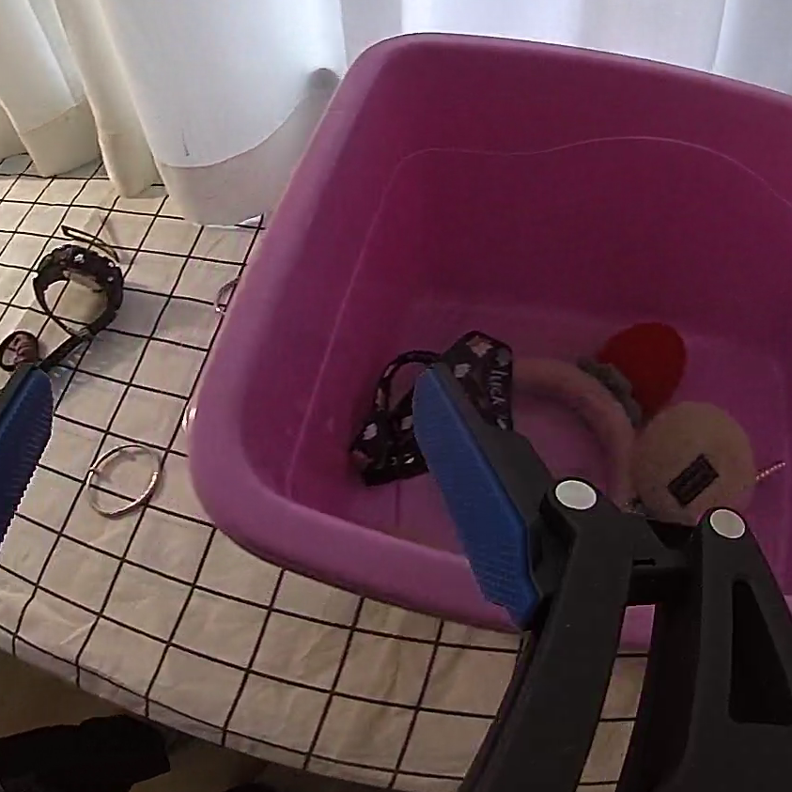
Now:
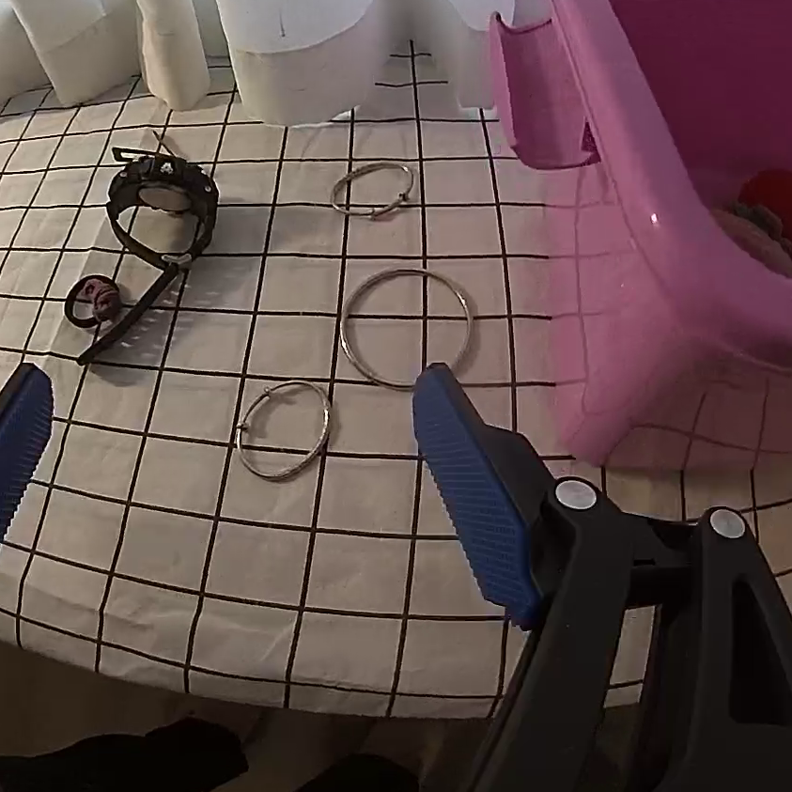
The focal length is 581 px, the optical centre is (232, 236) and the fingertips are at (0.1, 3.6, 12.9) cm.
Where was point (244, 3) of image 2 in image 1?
[153, 124]
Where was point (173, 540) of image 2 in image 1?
[27, 542]
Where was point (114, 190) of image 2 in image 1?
[41, 268]
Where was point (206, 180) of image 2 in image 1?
[110, 271]
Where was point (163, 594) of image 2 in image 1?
[15, 581]
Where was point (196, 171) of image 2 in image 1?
[106, 262]
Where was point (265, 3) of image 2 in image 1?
[169, 127]
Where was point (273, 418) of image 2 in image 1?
[118, 469]
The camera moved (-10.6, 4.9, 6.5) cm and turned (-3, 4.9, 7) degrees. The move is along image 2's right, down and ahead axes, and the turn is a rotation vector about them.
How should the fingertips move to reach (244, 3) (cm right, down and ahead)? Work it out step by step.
Match in image 1: (153, 124)
Lens distortion: small
Corrected for the turn = (153, 124) rotated by (3, -4.9, -7) degrees = (85, 104)
Parallax in x = 85 − 244 = -159 px
Pixels from centre = 85 − 232 = -147 px
Depth = (focal length × move right − pixels from centre × move ahead) / parallax = (581 × (-10.6) − (-147) × 6.5) / (-159) = (-6158.6 − (-955.5)) / (-159) = -5203.1 / (-159) = 32.7 cm
Right of the camera ≈ 0.7 cm
Down from the camera ≈ -13.9 cm
Offset = (right, down, depth) − fingertips = (0.7, -13.9, 32.7) − (0.1, 3.6, 12.9) = (0.6, -17.5, 19.8) cm
Would closing now pinch that exact spot? no
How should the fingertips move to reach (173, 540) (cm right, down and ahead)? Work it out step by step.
Match in image 1: (27, 542)
Lens distortion: too large to triangulate
Depth by eye ≈ 25.3 cm
Right of the camera ≈ -2.9 cm
Down from the camera ≈ 14.8 cm
Offset = (right, down, depth) − fingertips = (-2.9, 14.8, 25.3) − (0.1, 3.6, 12.9) = (-3.0, 11.2, 12.4) cm
Would closing now pinch that exact spot? no
